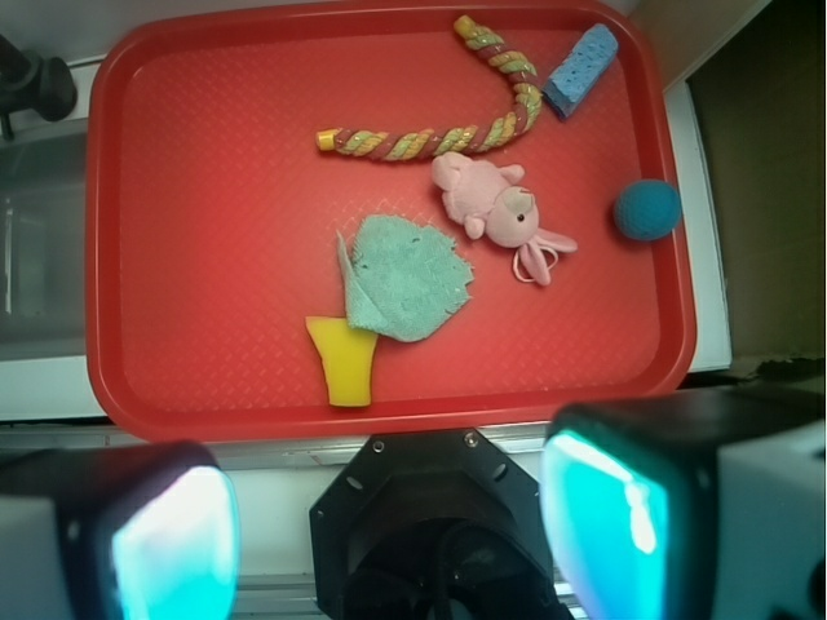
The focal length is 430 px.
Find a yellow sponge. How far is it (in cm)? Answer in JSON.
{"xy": [348, 364], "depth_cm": 25.9}
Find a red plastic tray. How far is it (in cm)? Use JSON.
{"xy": [195, 195], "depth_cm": 28.9}
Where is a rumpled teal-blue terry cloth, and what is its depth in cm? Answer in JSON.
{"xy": [402, 277], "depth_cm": 27.4}
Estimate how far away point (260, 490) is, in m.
0.28
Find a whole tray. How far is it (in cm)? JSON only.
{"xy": [195, 257], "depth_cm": 28.6}
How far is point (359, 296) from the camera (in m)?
0.24
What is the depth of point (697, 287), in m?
0.29
